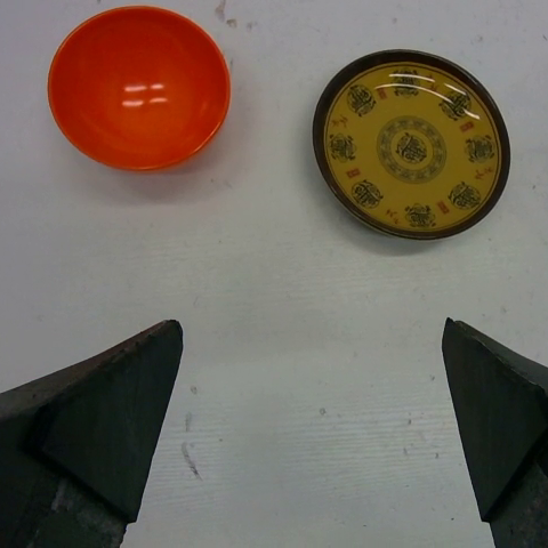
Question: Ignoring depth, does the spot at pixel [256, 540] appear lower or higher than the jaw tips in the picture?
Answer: lower

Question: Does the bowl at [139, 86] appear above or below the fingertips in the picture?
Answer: above

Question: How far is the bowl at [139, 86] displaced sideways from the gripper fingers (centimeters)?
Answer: left 12.5 centimeters

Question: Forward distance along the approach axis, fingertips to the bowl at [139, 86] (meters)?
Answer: 0.226 meters

